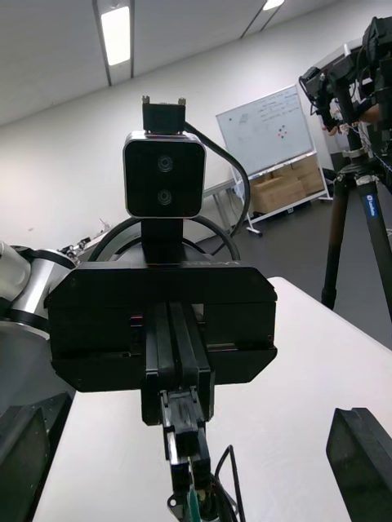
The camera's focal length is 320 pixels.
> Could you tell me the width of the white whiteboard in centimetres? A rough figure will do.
112
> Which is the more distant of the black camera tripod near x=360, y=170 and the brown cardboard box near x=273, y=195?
brown cardboard box
